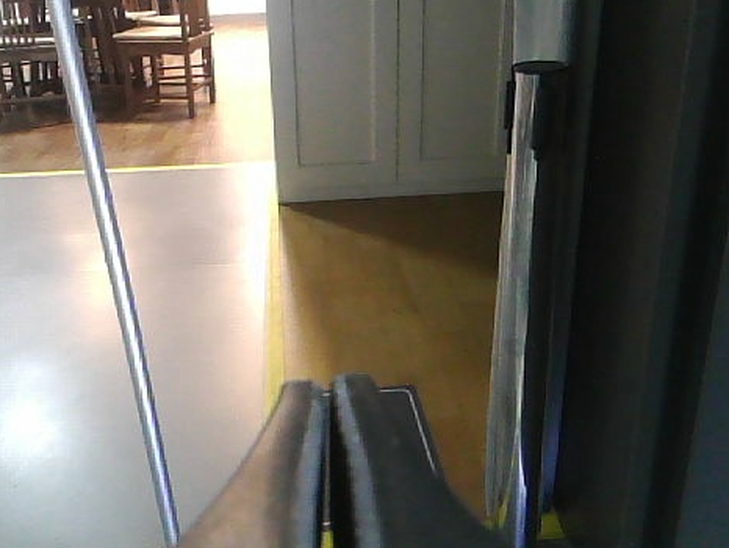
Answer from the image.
What's the distance to the white cabinet @ (390, 35) from the camera position (m)? Tell me briefly.
The z-distance from the camera to the white cabinet @ (390, 35) is 2.8 meters.
Which is the closer of the two, point (11, 514) or point (445, 215)? Tell me briefly.
Between point (11, 514) and point (445, 215), the one that comes first in depth is point (11, 514).
Point (445, 60) — depth (m)? Tell me briefly.
The z-distance from the camera to point (445, 60) is 2.9 meters.
